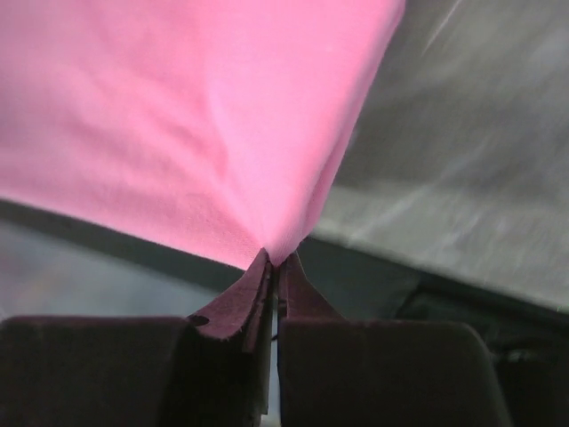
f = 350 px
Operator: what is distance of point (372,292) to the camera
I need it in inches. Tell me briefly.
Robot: Approximately 9.6 inches.
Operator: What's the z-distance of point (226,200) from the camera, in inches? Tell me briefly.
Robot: About 6.4 inches.
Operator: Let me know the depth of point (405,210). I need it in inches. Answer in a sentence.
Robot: The depth is 7.3 inches.
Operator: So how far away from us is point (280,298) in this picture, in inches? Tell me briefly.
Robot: Approximately 3.5 inches.
